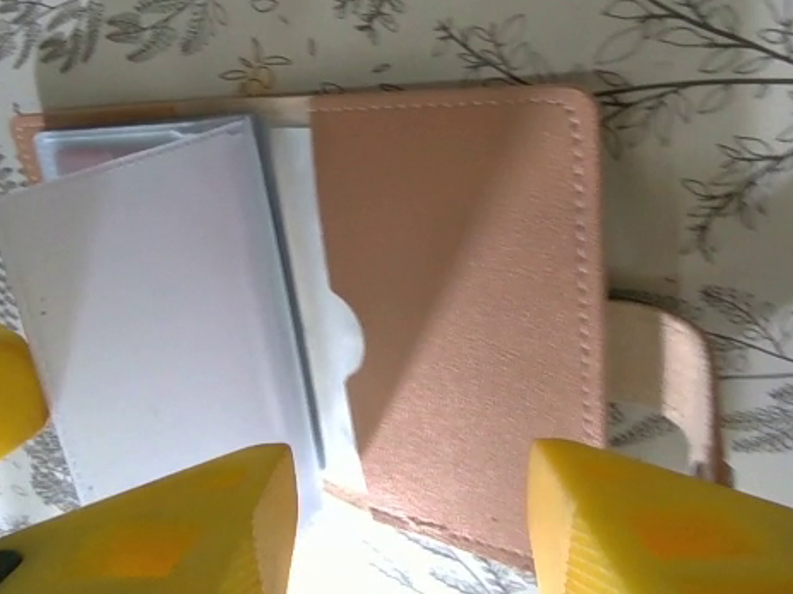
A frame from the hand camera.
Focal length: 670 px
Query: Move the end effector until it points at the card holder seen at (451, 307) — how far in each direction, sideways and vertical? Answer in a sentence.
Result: To line the gripper up with the card holder, it should move 0.3 inches to the right and 0.0 inches up.
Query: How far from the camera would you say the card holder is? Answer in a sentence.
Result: The card holder has a depth from the camera of 5.2 inches.
